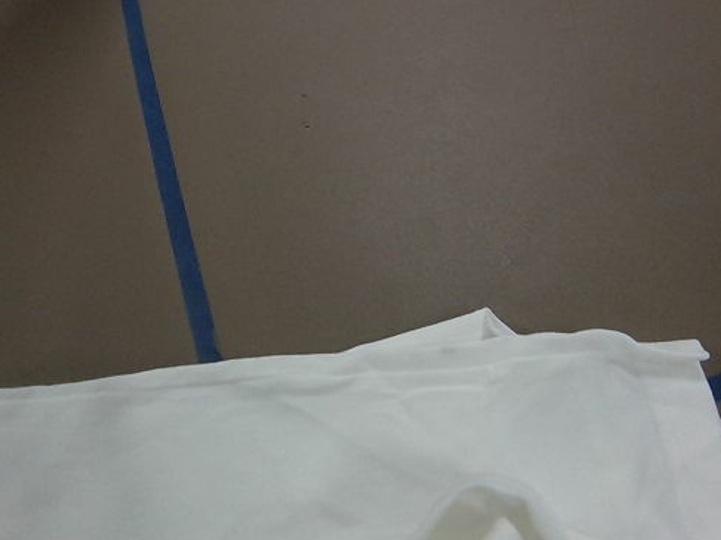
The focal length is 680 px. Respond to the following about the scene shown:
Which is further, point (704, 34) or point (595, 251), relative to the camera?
point (704, 34)

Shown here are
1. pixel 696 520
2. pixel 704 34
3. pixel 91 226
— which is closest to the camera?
pixel 696 520

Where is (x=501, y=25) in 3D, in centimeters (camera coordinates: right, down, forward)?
(7.8, -13.5, 37.2)

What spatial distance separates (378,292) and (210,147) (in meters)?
0.12

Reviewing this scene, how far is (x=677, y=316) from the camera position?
28.3 cm

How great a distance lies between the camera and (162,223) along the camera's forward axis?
32.0 centimetres

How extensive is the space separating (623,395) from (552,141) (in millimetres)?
131

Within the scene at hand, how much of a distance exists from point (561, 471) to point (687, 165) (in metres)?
0.16

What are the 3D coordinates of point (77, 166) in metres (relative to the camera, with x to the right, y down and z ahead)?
(-0.142, -0.052, 0.340)

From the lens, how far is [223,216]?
32.0 cm

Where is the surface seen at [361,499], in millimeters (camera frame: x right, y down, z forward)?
(1, 84, 251)

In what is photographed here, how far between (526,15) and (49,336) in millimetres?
295

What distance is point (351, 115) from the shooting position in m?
0.35

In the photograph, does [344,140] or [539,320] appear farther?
[344,140]

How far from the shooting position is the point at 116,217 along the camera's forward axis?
32.3 cm

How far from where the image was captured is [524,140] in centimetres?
33.3

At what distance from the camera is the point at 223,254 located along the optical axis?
310mm

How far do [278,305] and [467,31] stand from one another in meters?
0.19

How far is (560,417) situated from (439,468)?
50mm

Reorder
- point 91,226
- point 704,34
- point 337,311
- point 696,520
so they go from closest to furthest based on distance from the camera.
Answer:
point 696,520 → point 337,311 → point 91,226 → point 704,34

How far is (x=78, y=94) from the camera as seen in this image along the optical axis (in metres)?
0.36

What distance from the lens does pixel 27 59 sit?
37.9 centimetres

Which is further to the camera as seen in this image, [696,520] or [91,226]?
[91,226]
